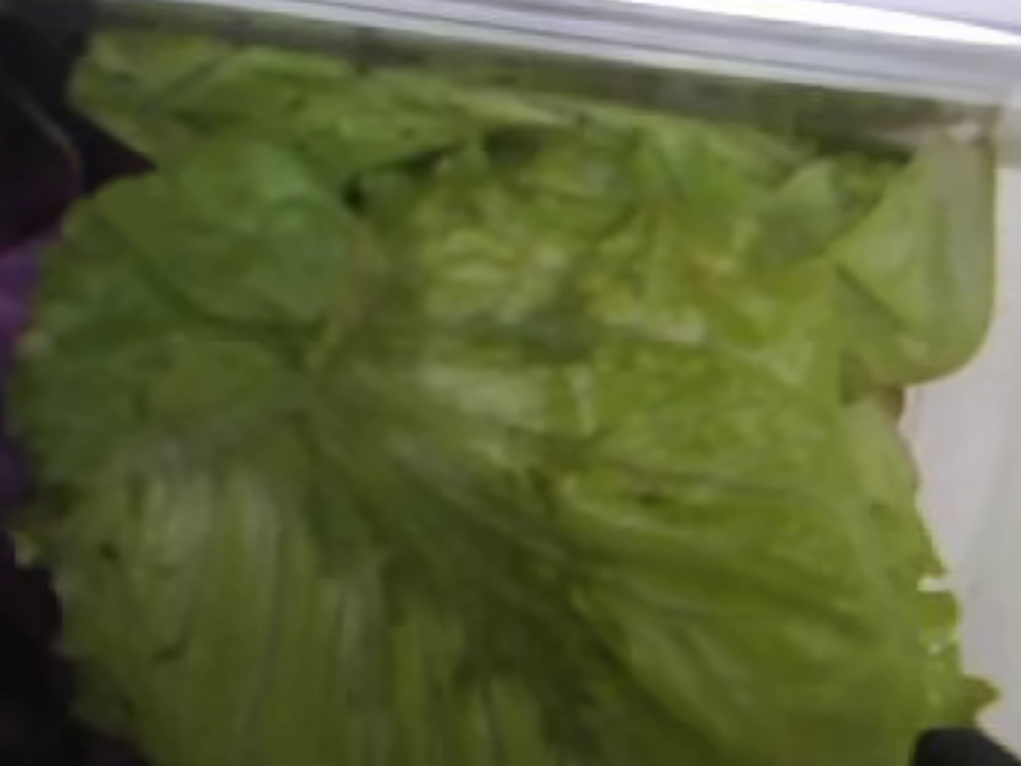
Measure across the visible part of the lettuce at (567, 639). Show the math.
True size: about 8.7 cm
Opposite edges: (63, 609), (957, 663)
Size in pixels = sqrt((957 - 63)^2 + (663 - 609)^2) = 896 px
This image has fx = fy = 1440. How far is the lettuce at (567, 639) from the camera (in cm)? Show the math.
Depth = focal length * true size / size in pixels = 1440 * 8.7 / 896 = 14.0 cm
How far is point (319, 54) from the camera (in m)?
0.136
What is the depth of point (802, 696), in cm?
13.7
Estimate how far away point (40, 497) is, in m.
0.141
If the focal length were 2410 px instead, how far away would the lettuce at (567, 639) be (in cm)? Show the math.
Depth = focal length * true size / size in pixels = 2410 * 8.7 / 896 = 23.4 cm
